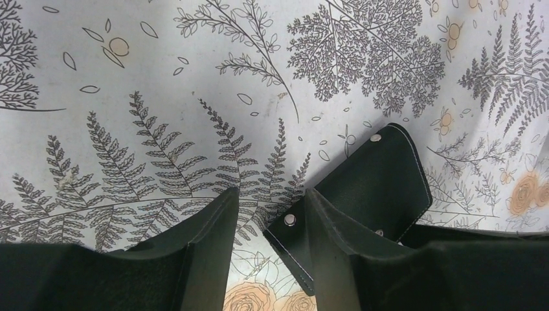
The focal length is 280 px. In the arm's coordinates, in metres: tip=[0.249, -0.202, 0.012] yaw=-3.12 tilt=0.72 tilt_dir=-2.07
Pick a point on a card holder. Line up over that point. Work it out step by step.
Card holder: at (382, 175)
Spot straight below the gripper: (265, 187)
Offset right in the picture ≈ 0.069 m
Offset up in the picture ≈ 0.004 m
Picture right, in the arm's axes = (cos(yaw), sin(yaw)) = (cos(-3.12), sin(-3.12)) = (-1.000, -0.022)
Picture up, in the arm's axes = (-sin(yaw), cos(yaw)) = (0.022, -1.000)
Move = offset right · picture right + offset up · picture up = 0.069 · (-1.000, -0.022) + 0.004 · (0.022, -1.000) = (-0.069, -0.006) m
Goal = tip + move = (0.249, -0.202) + (-0.069, -0.006) = (0.180, -0.208) m
Distance to move = √((-0.069)² + (-0.006)²) = 0.069 m
Lined up before the move (within 0.02 m)? 0.069 ≥ 0.02, so no
